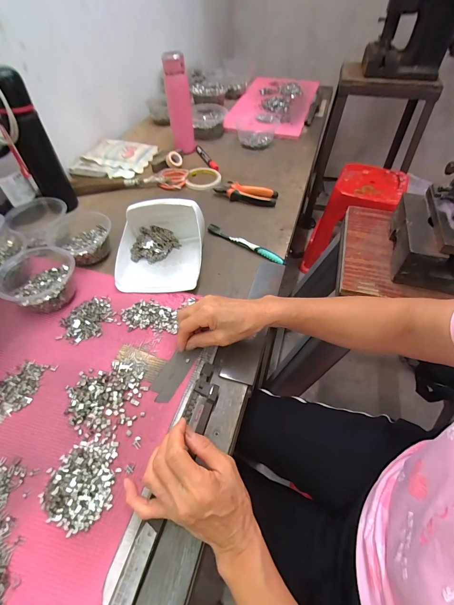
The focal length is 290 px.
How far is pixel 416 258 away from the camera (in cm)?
51.8

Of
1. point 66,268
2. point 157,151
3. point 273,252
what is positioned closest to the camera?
point 66,268

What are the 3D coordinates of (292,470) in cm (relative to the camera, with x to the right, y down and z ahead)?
(11.1, 28.3, 48.4)

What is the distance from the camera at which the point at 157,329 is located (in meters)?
0.45

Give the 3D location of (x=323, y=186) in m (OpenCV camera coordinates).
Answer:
(0.653, -0.786, 1.953)

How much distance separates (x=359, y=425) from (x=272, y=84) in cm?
130.3

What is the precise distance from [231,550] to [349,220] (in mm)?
669

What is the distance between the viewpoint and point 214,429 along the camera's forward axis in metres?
0.37

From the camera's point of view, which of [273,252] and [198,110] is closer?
[273,252]

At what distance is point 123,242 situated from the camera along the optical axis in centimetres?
53.8

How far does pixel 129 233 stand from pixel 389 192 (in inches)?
44.39

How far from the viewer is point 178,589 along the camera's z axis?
28.0cm

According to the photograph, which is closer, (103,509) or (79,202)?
(103,509)

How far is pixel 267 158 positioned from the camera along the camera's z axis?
822 mm

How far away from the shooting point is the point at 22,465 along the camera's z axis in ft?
1.10

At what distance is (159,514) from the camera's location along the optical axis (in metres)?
0.28

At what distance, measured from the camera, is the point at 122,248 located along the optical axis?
0.54 metres

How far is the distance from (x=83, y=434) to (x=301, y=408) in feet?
1.17

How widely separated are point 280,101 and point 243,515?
4.082 feet

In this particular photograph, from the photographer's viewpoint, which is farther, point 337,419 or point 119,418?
point 337,419

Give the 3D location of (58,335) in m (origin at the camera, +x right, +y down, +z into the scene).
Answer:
(-0.260, 0.050, 0.444)

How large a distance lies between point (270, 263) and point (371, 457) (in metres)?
0.36

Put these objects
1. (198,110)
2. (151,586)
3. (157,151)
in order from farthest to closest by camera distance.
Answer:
(198,110) > (157,151) > (151,586)
